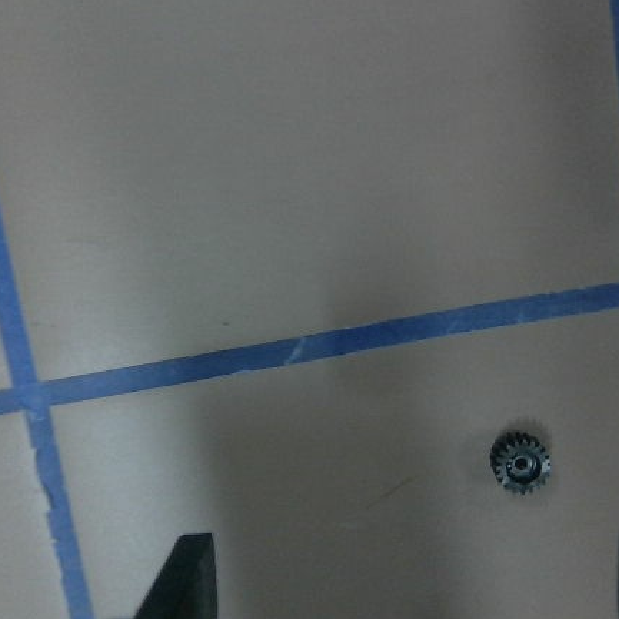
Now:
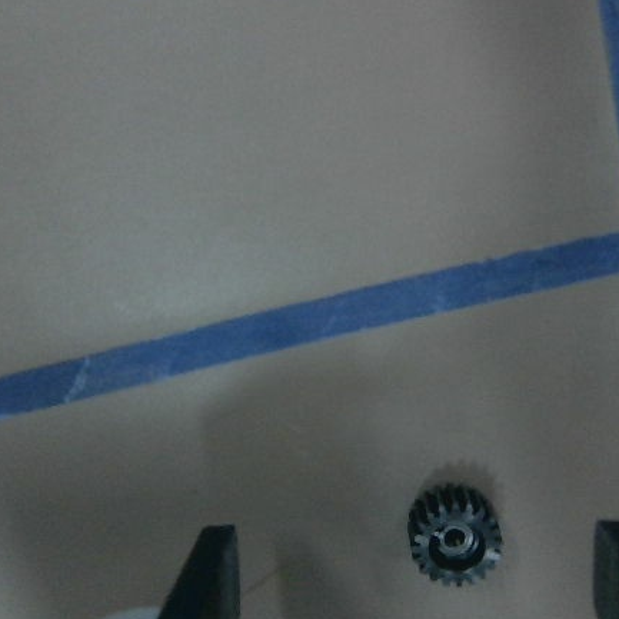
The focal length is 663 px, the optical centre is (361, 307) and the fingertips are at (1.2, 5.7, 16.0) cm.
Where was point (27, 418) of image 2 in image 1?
[260, 373]
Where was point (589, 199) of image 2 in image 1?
[614, 260]
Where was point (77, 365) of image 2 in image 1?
[296, 341]
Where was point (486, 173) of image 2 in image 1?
[552, 241]
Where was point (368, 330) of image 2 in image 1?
[475, 331]
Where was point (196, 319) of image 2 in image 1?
[371, 318]
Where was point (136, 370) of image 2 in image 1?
[332, 348]
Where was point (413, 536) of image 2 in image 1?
[495, 460]
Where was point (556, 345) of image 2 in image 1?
[590, 347]
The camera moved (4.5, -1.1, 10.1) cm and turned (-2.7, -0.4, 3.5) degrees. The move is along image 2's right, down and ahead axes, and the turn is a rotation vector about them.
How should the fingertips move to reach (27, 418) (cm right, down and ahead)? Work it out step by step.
Same point in image 1: (260, 373)
Lens distortion: small
With the camera's turn undone = (260, 373) rotated by (2.7, 0.4, -3.5) degrees = (268, 347)
Disparity in x = 268 - 27 = 241 px
Pixels from centre = 268 - 361 = -93 px
Depth = (focal length * move right - pixels from centre * move ahead) / disparity = (663 * 4.5 - (-93) * 10.1) / 241 = (2983.5 - (-939.3)) / 241 = 3922.8 / 241 = 16.3 cm
Right of the camera = (x - centre x) * depth / focal length = (27 - 361) * 16.3 / 663 = -8.2 cm
Down from the camera = (y - centre y) * depth / focal length = (418 - 307) * 16.3 / 663 = 2.7 cm
From the fingertips = (right, down, depth) - fingertips = (-8.2, 2.7, 16.3) - (1.2, 5.7, 16.0) = (-9.4, -3.0, 0.3) cm
Would closing now pinch that exact spot? no
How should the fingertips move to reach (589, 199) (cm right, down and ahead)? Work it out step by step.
Same point in image 1: (614, 260)
Lens distortion: small
With the camera's turn undone = (614, 260) rotated by (2.7, 0.4, -3.5) degrees = (616, 213)
Disparity in x = 616 - 589 = 27 px
Pixels from centre = 616 - 361 = 255 px
Depth = (focal length * move right - pixels from centre * move ahead) / disparity = (663 * 4.5 - 255 * 10.1) / 27 = (2983.5 - 2575.5) / 27 = 408 / 27 = 15.1 cm
Right of the camera = (x - centre x) * depth / focal length = (589 - 361) * 15.1 / 663 = 5.2 cm
Down from the camera = (y - centre y) * depth / focal length = (199 - 307) * 15.1 / 663 = -2.5 cm
From the fingertips = (right, down, depth) - fingertips = (5.2, -2.5, 15.1) - (1.2, 5.7, 16.0) = (4.0, -8.2, -0.9) cm
Would closing now pinch that exact spot? no
